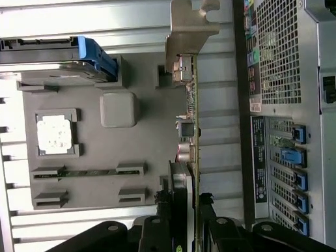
Prompt: Of the gpu @ <191, 130> and point <25, 10>, which is a longer way from the camera?
Response: point <25, 10>

Prompt: Quick check: how far is point <24, 223> from the gpu @ <191, 130> in cm?
Response: 33.3

Prompt: Depth reading at point <257, 5> in cm?
Response: 29.0

